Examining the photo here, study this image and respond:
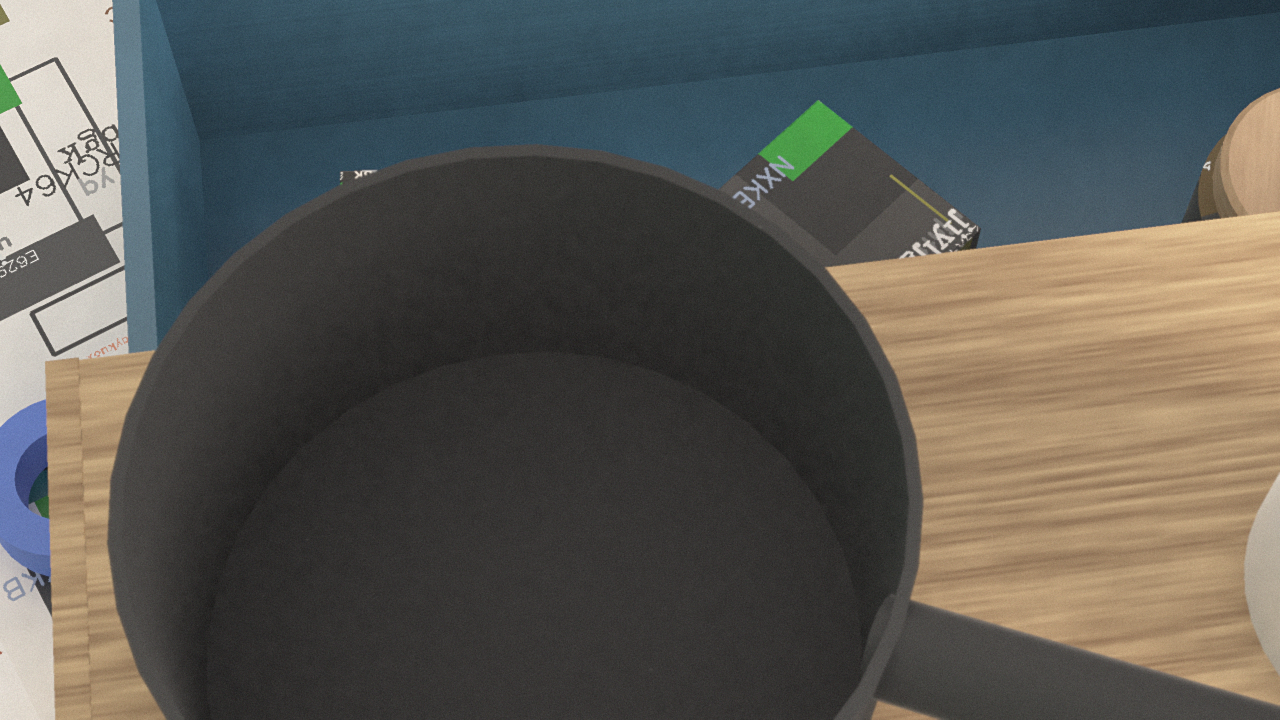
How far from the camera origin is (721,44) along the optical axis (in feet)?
2.71

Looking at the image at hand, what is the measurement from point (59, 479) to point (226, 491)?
55 mm

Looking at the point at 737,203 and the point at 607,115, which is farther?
the point at 607,115

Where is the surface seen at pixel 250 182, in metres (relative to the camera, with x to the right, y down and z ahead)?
(-0.135, -0.061, 0.826)

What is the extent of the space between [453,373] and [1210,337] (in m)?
0.20

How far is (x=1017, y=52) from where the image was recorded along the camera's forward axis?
84.9 cm

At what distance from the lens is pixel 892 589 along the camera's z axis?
513 mm

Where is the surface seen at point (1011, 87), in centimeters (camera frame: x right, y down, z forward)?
(13.1, -9.6, 84.2)

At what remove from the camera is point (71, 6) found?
874 mm

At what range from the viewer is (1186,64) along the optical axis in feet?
2.78

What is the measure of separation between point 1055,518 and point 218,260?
0.33m

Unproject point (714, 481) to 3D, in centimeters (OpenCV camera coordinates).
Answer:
(1.9, 3.0, 59.9)

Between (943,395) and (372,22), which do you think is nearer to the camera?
(943,395)

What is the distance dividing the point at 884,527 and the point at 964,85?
0.34 meters

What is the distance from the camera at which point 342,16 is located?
0.78 meters

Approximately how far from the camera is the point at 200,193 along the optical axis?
0.82 metres

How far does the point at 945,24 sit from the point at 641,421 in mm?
284

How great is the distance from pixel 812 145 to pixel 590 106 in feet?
0.42

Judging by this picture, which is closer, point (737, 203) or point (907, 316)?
point (737, 203)

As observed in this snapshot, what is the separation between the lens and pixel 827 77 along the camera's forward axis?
845mm

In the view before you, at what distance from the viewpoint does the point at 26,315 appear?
0.81 metres

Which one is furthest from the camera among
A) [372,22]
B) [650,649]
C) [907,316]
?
[372,22]

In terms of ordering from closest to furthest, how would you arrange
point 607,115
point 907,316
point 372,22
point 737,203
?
point 737,203
point 907,316
point 372,22
point 607,115
